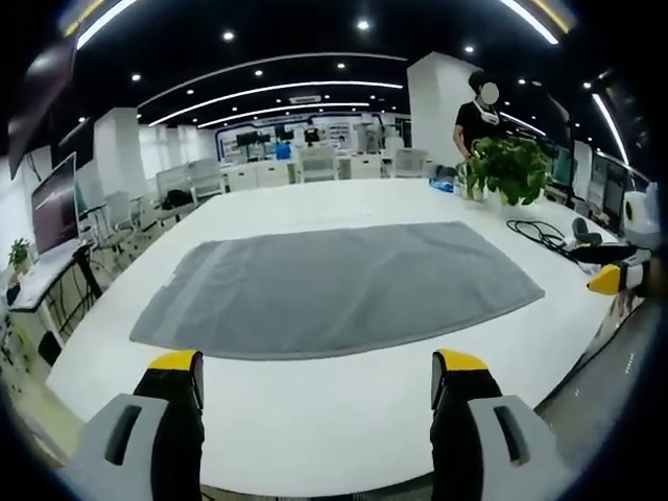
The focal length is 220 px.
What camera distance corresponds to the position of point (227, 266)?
41.7cm

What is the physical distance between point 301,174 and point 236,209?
2.139 m

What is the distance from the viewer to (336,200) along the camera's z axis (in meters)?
0.789

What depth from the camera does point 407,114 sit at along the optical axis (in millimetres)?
5304

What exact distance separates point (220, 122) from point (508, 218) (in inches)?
277.36

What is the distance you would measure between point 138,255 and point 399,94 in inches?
287.34

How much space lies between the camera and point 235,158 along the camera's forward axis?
5.587 metres

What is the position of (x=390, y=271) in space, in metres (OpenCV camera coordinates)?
(0.109, 0.030, 0.371)

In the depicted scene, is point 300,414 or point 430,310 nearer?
point 300,414

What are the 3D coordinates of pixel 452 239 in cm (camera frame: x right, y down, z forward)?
(29.8, -3.6, 46.9)

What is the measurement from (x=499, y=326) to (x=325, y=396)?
25.0 centimetres

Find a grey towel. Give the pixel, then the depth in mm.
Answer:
(334,287), 342 mm

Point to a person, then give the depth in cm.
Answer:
[475, 115], 123.6 cm

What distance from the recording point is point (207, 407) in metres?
0.165

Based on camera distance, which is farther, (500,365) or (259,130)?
(259,130)

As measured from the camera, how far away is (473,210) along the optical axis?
66.1cm

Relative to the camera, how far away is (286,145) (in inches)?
130.95

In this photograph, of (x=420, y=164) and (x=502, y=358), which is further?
(x=420, y=164)

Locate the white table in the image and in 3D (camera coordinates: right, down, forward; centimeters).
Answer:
[313,412], at (-1.3, 15.0, 17.1)

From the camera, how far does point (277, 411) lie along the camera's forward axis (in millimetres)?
171
